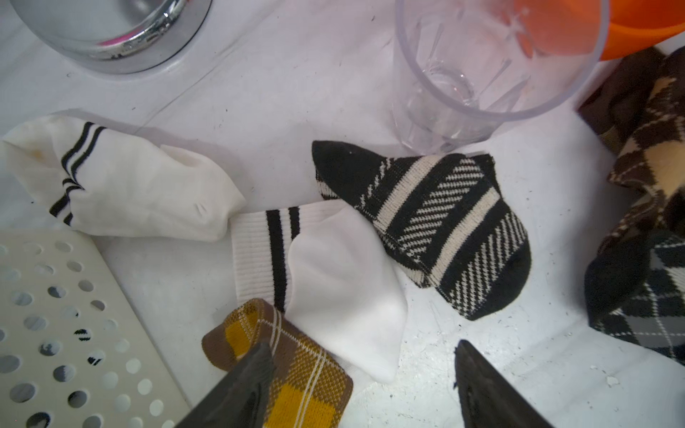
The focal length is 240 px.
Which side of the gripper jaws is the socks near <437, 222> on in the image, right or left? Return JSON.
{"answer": "right"}
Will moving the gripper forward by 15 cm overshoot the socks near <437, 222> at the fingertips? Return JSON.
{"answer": true}
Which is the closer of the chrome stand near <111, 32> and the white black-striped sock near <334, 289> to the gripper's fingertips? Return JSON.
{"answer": "white black-striped sock"}
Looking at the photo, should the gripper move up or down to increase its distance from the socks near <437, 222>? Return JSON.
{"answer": "down"}
